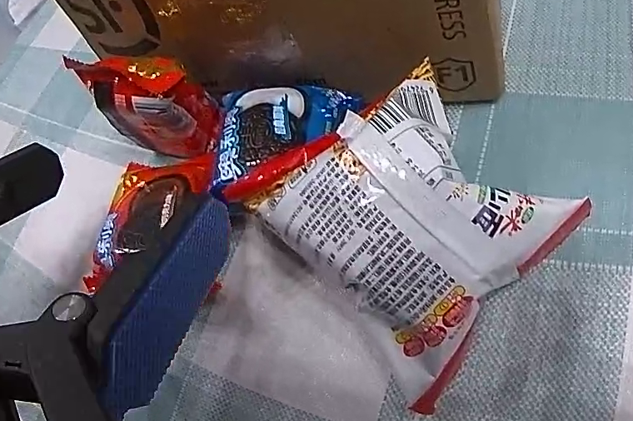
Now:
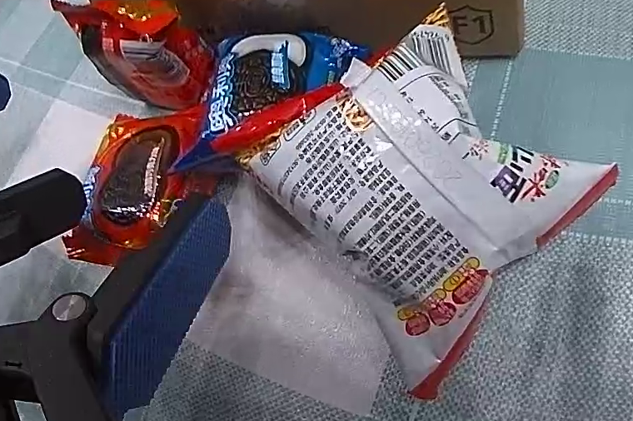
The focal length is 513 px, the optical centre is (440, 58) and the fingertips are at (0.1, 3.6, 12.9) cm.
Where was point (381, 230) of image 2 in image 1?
[378, 264]
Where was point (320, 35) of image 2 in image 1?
[316, 87]
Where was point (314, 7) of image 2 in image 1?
[310, 62]
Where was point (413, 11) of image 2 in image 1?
[400, 64]
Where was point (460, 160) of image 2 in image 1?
[444, 202]
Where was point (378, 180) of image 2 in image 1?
[373, 222]
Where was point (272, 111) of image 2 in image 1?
[276, 160]
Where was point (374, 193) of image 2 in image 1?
[370, 233]
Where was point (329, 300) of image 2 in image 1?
[333, 328]
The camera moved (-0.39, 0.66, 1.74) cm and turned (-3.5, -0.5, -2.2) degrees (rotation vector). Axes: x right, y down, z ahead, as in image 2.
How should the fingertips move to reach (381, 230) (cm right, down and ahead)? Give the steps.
Match in image 1: (378, 264)
Lens distortion: too large to triangulate
Depth by eye ≈ 12.1 cm
Right of the camera = (x − centre x) × depth / focal length = (381 − 440) × 12.1 / 513 = -1.4 cm
Down from the camera = (y − centre y) × depth / focal length = (230 − 58) × 12.1 / 513 = 4.1 cm
Offset = (right, down, depth) − fingertips = (-1.4, 4.1, 12.1) − (0.1, 3.6, 12.9) = (-1.5, 0.5, -0.8) cm
Is that point where the fingertips would close? yes
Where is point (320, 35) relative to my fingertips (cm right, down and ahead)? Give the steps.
Match in image 1: (316, 87)
Lens distortion: too large to triangulate
Depth by eye ≈ 19.8 cm
Right of the camera = (x − centre x) × depth / focal length = (320 − 440) × 19.8 / 513 = -4.6 cm
Down from the camera = (y − centre y) × depth / focal length = (35 − 58) × 19.8 / 513 = -0.9 cm
Offset = (right, down, depth) − fingertips = (-4.6, -0.9, 19.8) − (0.1, 3.6, 12.9) = (-4.7, -4.5, 6.9) cm
Is that point where the fingertips would close? no
